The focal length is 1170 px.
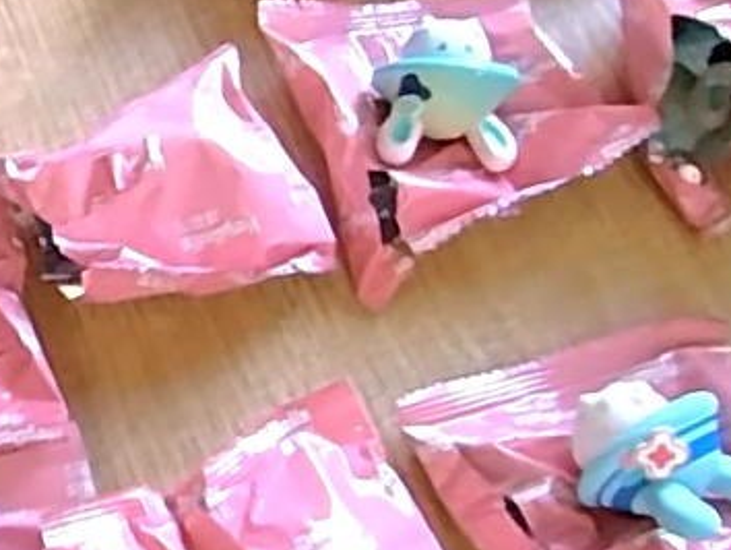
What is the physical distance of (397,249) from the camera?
27.2 cm

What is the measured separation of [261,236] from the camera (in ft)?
0.850

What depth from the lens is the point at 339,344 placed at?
0.274 meters

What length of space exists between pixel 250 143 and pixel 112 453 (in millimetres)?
77

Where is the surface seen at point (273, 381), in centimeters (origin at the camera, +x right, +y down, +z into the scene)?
(-2.1, 2.4, 26.8)

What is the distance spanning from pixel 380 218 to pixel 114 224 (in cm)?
6.1

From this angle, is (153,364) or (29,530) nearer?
(29,530)

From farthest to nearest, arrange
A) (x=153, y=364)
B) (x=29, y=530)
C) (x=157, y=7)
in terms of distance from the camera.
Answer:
(x=157, y=7) → (x=153, y=364) → (x=29, y=530)

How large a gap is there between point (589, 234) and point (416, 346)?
0.053 metres

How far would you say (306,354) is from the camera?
0.892 feet

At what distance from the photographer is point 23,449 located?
24.3 centimetres

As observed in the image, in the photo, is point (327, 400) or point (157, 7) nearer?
point (327, 400)

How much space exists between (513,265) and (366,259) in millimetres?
38

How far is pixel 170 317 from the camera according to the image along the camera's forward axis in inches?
10.68

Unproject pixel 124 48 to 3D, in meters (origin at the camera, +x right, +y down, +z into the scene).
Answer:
(-0.063, -0.060, 0.305)

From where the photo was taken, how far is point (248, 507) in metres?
0.228

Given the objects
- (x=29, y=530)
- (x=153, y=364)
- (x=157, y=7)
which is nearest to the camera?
(x=29, y=530)

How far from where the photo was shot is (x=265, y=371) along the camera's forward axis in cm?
26.8

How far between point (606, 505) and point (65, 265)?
124 millimetres

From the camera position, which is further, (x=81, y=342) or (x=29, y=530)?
(x=81, y=342)

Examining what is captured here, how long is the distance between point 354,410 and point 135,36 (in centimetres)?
12.6

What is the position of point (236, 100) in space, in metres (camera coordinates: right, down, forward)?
(-0.030, -0.040, 0.271)

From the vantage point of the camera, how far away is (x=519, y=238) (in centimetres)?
29.3
